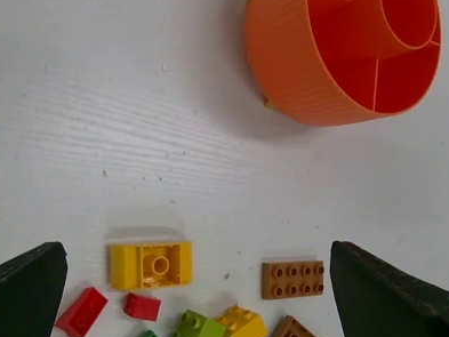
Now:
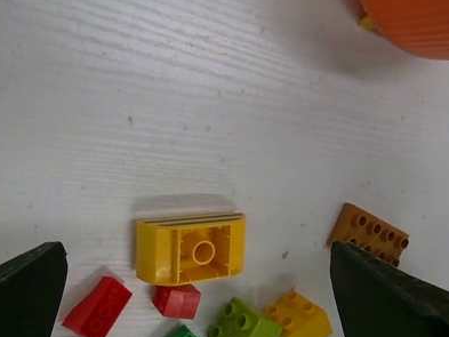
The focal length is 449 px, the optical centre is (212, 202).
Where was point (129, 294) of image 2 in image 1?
[106, 300]
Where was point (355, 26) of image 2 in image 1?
[263, 108]
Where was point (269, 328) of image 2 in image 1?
[215, 327]
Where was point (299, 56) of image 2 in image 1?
[224, 128]
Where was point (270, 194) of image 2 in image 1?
[210, 228]
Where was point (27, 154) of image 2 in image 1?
[32, 195]
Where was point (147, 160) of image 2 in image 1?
[117, 201]
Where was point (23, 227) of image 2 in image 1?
[27, 248]
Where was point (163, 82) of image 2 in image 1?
[127, 147]
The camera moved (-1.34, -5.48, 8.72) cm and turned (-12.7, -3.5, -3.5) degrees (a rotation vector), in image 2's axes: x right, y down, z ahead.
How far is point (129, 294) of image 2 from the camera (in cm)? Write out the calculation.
Same point in image 1: (106, 300)
Lens distortion: small
Without the rotation = (106, 300) rotated by (12.7, 3.5, 3.5) degrees = (134, 193)
Disparity in y = 193 - 294 = -101 px
Pixels from centre = 193 - 202 = -9 px
Depth = (focal length · move down - pixels from centre · move ahead) / disparity = (449 · (-5.48) - (-9) · 8.72) / (-101) = (-2460.52 - (-78.48)) / (-101) = -2382.04 / (-101) = 23.6 cm
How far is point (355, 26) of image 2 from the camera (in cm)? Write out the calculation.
Same point in image 1: (263, 108)
Lens distortion: small
Without the rotation = (263, 108) rotated by (12.7, 3.5, 3.5) degrees = (305, 0)
Disparity in x = 305 - 355 = -50 px
Pixels from centre = 305 - 212 = 93 px
Depth = (focal length · move right - pixels from centre · move ahead) / disparity = (449 · (-1.34) - 93 · 8.72) / (-50) = (-601.66 - 810.96) / (-50) = -1412.62 / (-50) = 28.3 cm
